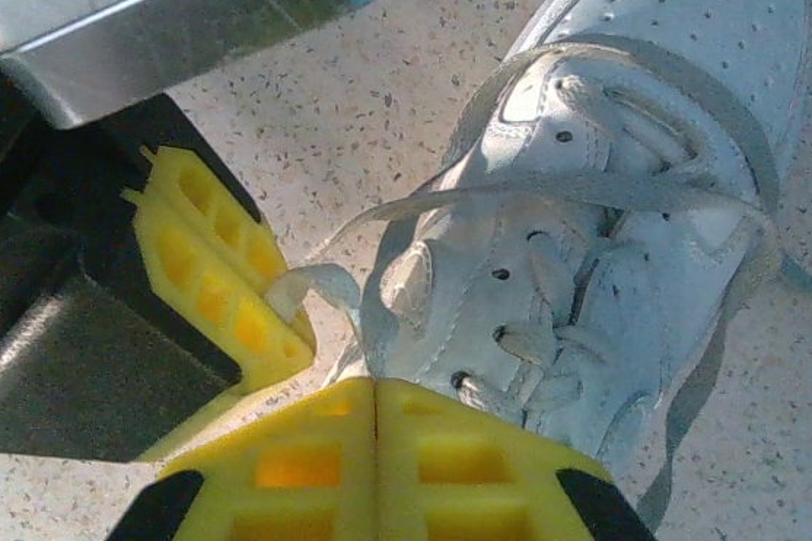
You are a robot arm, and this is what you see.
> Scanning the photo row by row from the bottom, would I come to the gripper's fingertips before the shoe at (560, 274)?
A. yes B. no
A.
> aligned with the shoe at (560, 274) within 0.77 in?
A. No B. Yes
A.
